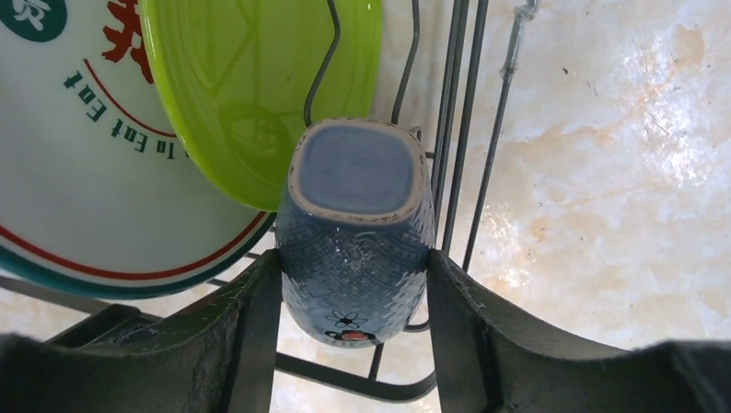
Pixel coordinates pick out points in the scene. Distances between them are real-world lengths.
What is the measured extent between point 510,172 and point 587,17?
3.41 inches

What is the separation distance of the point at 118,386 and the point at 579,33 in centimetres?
23.3

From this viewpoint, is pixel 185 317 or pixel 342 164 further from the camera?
pixel 342 164

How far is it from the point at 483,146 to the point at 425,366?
160mm

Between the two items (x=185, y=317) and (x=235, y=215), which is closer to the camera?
(x=185, y=317)

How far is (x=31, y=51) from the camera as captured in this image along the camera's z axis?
102 millimetres

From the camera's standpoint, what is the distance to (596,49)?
0.199 m

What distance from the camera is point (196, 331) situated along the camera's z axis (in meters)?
0.076

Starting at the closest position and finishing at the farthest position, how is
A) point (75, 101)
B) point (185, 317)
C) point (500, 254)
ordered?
point (185, 317), point (75, 101), point (500, 254)

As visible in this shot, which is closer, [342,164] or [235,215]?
[342,164]

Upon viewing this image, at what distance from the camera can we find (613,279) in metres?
0.228

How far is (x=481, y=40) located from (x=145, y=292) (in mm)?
197

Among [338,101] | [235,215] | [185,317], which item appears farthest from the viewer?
[338,101]

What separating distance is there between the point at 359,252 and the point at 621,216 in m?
0.172

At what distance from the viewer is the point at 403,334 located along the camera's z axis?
0.280m

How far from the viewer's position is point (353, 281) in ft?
0.425

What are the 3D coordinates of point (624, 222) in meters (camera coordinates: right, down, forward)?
(0.143, 0.009, 0.217)

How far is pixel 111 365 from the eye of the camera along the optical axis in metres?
0.044

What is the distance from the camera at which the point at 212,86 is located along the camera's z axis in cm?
13.1

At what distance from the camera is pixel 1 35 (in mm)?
95

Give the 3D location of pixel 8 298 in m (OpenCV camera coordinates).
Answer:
(-0.368, 0.095, 0.409)

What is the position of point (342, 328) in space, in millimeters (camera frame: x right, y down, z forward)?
(-9, 45, 147)

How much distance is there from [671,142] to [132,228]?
0.248 meters
